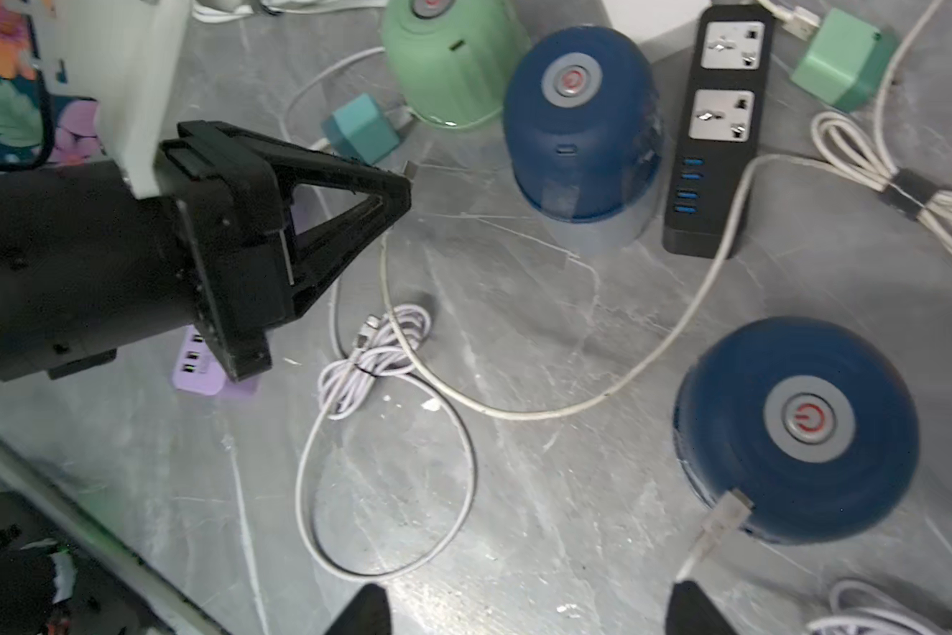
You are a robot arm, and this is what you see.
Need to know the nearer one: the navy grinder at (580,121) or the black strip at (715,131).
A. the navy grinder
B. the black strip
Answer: A
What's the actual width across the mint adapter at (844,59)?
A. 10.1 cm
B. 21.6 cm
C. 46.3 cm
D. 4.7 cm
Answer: D
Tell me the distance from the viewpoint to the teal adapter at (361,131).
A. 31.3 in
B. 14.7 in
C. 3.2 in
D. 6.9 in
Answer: B
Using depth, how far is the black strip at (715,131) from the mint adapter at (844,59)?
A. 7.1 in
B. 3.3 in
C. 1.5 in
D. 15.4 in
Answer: B
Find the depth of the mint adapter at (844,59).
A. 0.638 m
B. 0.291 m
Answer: B
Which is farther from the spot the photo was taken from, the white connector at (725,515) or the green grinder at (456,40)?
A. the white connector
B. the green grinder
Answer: B
